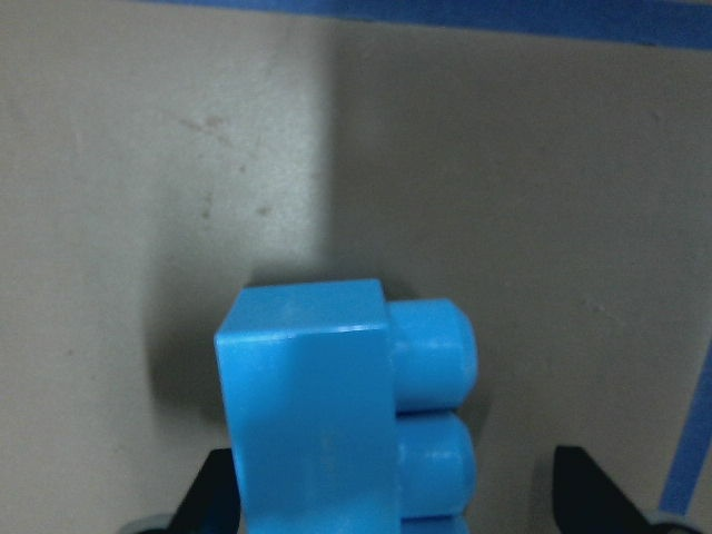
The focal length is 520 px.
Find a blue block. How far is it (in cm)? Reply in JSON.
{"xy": [329, 366], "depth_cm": 10.8}
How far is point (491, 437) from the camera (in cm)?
15.5
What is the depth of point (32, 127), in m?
0.124
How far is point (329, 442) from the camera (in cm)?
11.3
